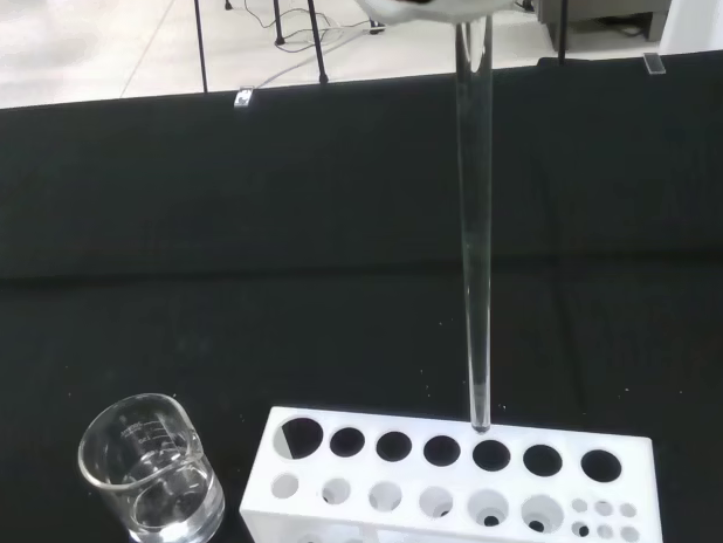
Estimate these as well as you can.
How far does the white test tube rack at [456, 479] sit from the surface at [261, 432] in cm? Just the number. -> 19.4
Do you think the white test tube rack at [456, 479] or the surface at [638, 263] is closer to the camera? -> white test tube rack at [456, 479]
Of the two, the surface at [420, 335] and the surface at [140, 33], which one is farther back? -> surface at [140, 33]
